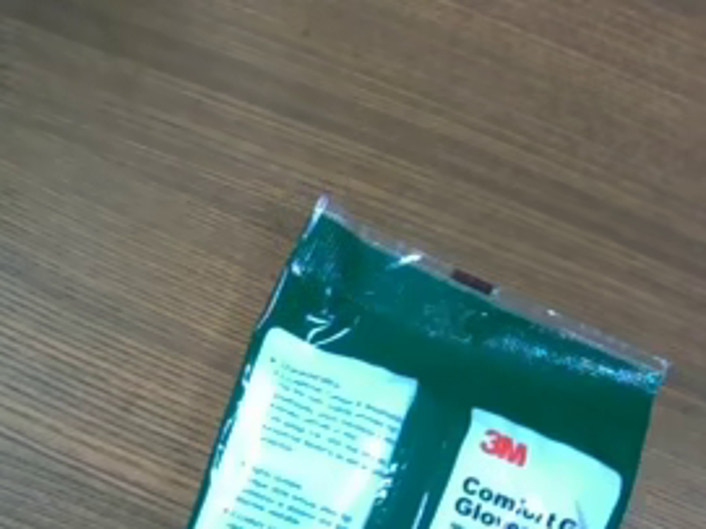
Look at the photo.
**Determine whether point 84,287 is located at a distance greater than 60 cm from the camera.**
no

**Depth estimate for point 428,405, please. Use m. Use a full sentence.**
Point 428,405 has a depth from the camera of 0.279 m.

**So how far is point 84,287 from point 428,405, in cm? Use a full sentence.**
The direct distance between point 84,287 and point 428,405 works out to 11.9 cm.

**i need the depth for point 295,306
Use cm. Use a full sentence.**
In camera coordinates, point 295,306 has a depth of 27.8 cm.

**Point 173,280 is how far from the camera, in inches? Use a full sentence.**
The estimated depth of point 173,280 from the camera is 11.1 in.

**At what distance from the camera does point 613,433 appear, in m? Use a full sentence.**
Point 613,433 is at a depth of 0.301 m.

